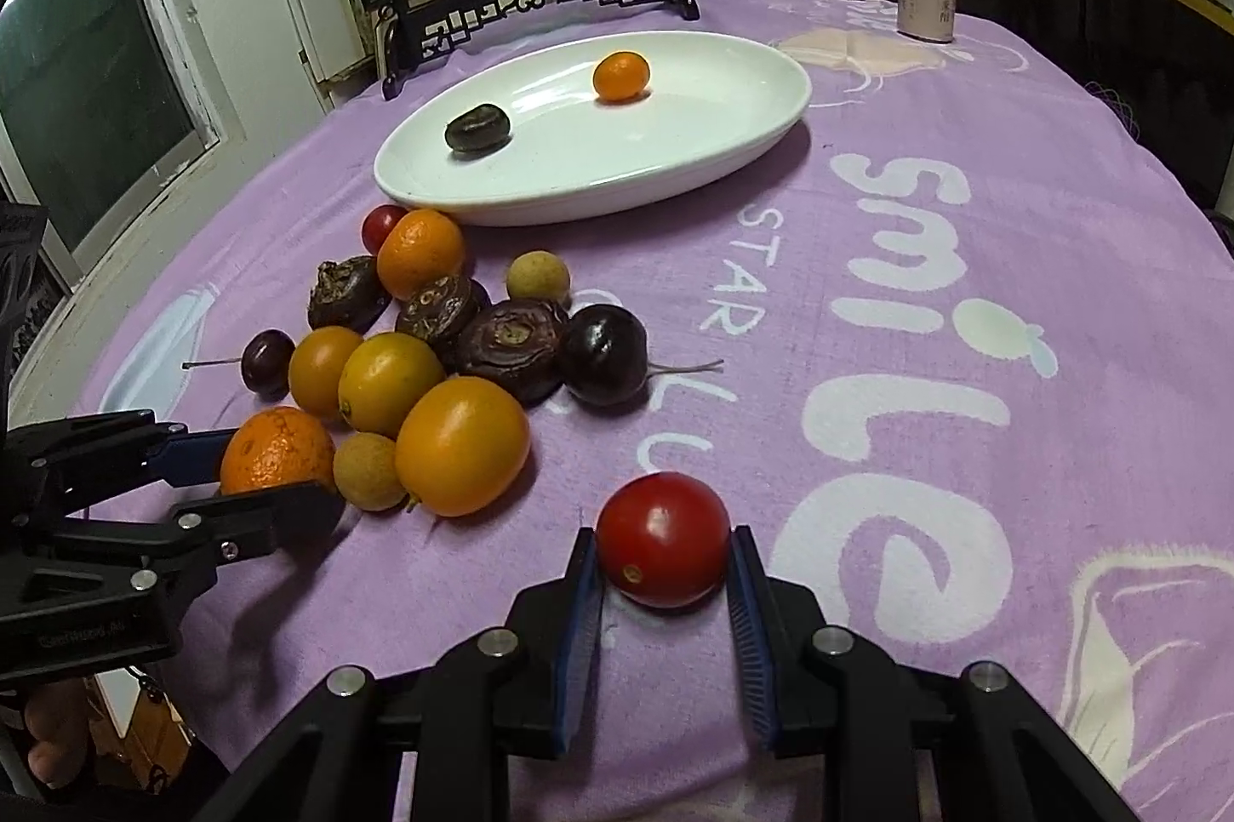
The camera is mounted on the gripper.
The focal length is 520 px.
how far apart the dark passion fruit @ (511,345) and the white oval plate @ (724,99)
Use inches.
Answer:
9.1 in or so.
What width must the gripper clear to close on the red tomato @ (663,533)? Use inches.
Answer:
It's about 1.1 in across.
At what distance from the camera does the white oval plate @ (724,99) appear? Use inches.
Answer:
Close to 11.2 in.
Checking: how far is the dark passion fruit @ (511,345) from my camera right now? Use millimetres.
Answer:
Its depth is about 161 mm.
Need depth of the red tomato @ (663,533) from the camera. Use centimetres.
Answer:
The depth is 10.4 cm.
